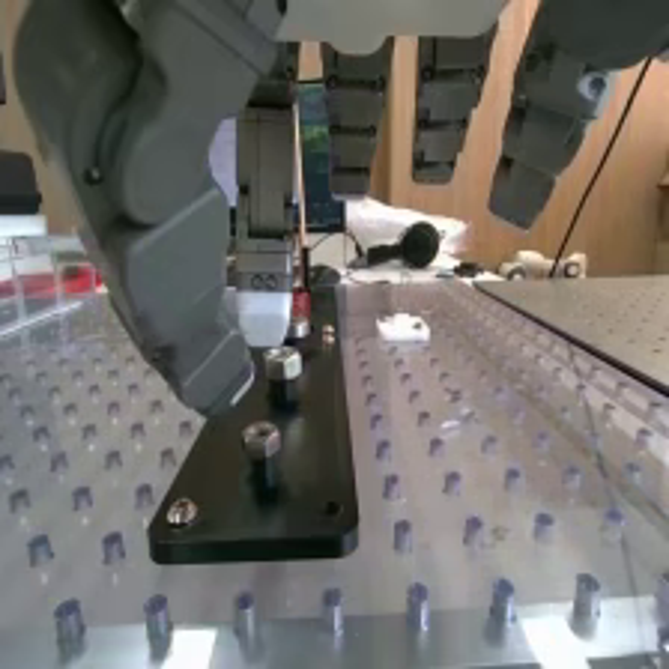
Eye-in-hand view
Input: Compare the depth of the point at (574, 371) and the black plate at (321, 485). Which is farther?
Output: My answer is the point at (574, 371).
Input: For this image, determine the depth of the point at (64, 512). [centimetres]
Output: The depth is 15 cm.
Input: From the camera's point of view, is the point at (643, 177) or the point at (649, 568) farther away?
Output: My answer is the point at (643, 177).
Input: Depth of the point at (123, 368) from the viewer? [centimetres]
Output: Estimated at 29 cm.
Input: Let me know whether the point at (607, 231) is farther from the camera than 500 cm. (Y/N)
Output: N.
